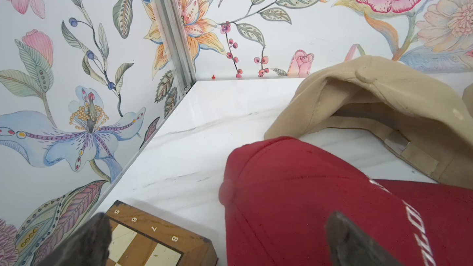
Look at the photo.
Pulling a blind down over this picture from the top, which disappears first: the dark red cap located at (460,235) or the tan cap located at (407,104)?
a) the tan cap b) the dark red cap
a)
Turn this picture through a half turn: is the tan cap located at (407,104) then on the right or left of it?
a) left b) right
a)
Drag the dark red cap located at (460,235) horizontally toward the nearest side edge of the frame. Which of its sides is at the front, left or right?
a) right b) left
a)
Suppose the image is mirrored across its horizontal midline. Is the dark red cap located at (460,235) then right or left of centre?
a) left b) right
b)
